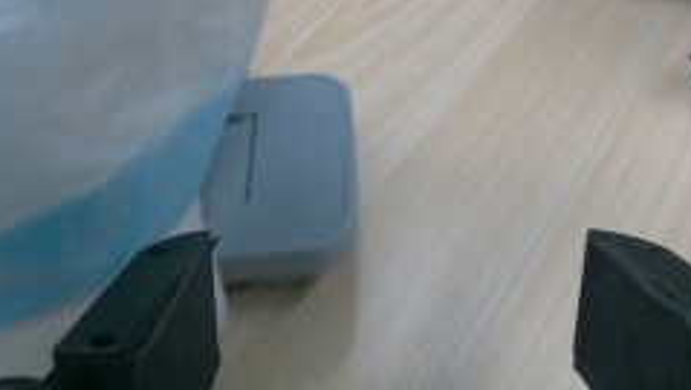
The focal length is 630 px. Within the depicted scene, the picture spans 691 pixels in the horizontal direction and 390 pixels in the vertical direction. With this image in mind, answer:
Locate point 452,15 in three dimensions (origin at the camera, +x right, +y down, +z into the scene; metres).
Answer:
(0.046, -0.077, 0.274)

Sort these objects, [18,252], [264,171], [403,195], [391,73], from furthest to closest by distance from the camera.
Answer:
[391,73]
[403,195]
[264,171]
[18,252]

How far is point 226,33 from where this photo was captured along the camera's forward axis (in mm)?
102

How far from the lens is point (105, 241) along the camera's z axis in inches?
3.49

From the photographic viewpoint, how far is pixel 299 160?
18.6 cm

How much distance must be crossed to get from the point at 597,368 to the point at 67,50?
0.09 metres

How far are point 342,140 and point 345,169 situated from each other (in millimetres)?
13

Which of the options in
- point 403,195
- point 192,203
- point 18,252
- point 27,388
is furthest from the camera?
point 403,195

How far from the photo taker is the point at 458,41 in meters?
0.26

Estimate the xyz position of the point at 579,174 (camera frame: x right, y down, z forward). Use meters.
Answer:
(0.077, -0.007, 0.206)

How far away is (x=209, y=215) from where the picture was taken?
173mm

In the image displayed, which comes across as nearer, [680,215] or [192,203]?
[192,203]

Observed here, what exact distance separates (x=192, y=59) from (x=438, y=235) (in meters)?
0.11

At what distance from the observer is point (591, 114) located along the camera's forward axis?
8.95 inches

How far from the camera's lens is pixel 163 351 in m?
0.07

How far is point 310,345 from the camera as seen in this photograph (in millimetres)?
167

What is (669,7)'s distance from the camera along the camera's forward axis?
0.899 ft

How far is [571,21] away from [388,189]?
126 millimetres

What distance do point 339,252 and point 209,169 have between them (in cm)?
5.4

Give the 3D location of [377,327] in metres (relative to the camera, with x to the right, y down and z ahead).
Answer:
(0.009, 0.036, 0.170)

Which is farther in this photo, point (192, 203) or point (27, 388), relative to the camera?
point (192, 203)

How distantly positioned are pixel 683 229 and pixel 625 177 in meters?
0.03

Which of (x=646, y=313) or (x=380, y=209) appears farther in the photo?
(x=380, y=209)
